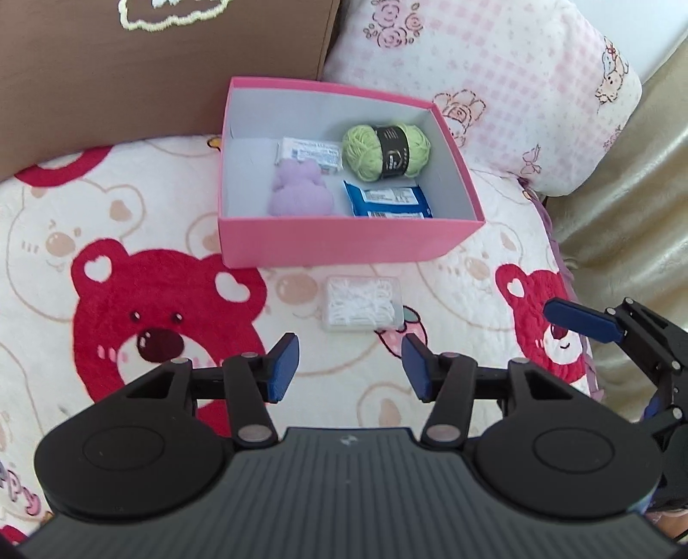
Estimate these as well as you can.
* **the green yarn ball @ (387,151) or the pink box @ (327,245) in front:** pink box
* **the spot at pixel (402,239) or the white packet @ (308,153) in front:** spot at pixel (402,239)
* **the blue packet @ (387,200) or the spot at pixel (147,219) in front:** spot at pixel (147,219)
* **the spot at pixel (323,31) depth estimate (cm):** 31.7
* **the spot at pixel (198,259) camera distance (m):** 0.335
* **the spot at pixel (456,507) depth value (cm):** 4.0
